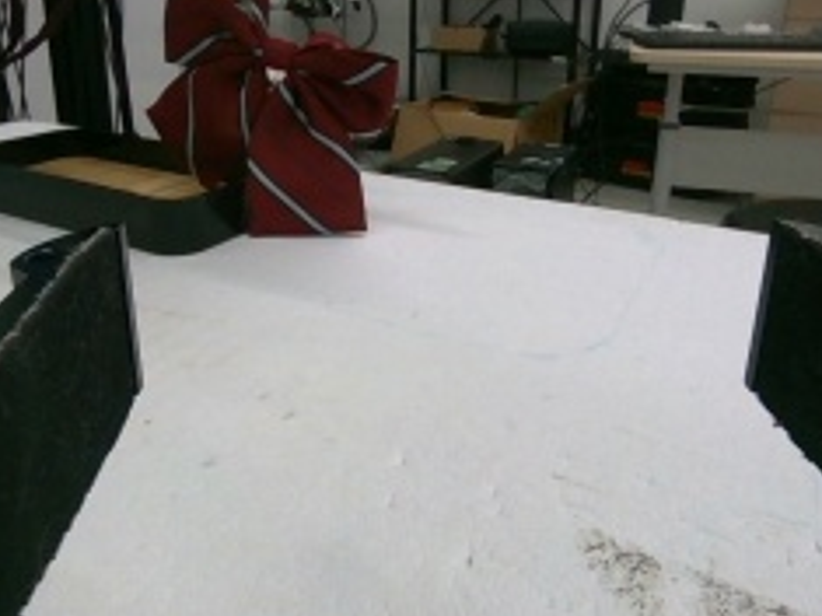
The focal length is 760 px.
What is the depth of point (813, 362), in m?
0.093
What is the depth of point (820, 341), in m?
0.091
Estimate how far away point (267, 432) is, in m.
0.235
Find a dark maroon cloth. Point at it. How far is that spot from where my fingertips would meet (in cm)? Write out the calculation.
Where the fingertips would meet: at (423, 277), depth: about 11.2 cm
Dark maroon cloth: at (257, 131), depth: about 39.7 cm
Ahead = object depth - fingertip depth = 39.7 - 11.2 = 28.5 cm
Right of the fingertips: about -6.4 cm
Down from the fingertips: about -6.0 cm
Distance = sqrt(ahead^2 + right^2 + down^2) = sqrt(28.5^2 + (-6.4)^2 + (-6.0)^2) = 29.8 cm
